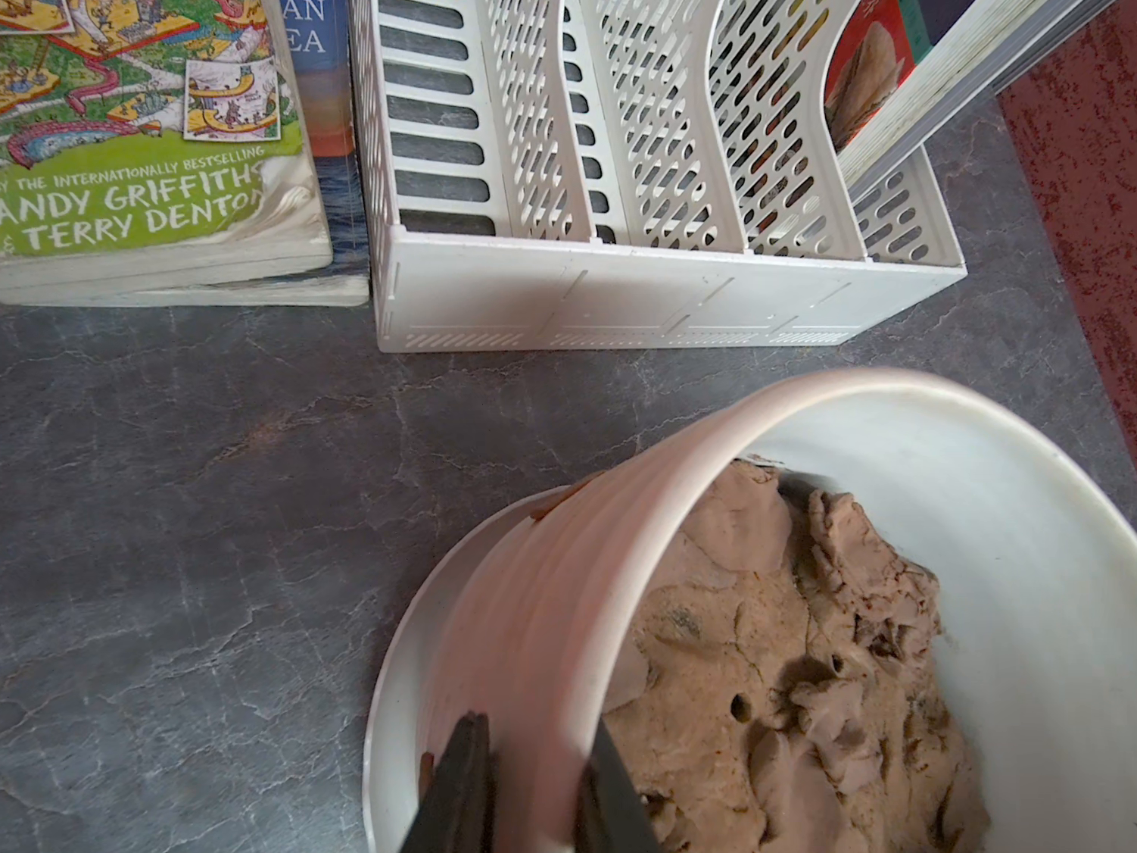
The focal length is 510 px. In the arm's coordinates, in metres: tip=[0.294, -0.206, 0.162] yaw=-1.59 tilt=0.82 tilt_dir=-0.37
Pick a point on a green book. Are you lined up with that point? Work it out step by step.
Green book: pixel (129, 160)
Where the gripper would land, going straight down: (530, 738)
Error right in the picture ≈ -0.132 m
Error up in the picture ≈ 0.185 m
Picture right, in the arm's axes = (cos(yaw), sin(yaw)) = (cos(-1.59), sin(-1.59)) = (-0.019, -1.000)
Picture up, in the arm's axes = (-sin(yaw), cos(yaw)) = (1.000, -0.019)
Move = error right * picture right + error up * picture up = -0.132 * (-0.019, -1.000) + 0.185 * (1.000, -0.019) = (0.188, 0.128) m
New position = tip + move = (0.294, -0.206) + (0.188, 0.128) = (0.482, -0.078) m
Distance to move = sqrt(0.188^2 + 0.128^2) = 0.227 m
Lined up (within 0.02 m)? 0.227 >= 0.02, so no
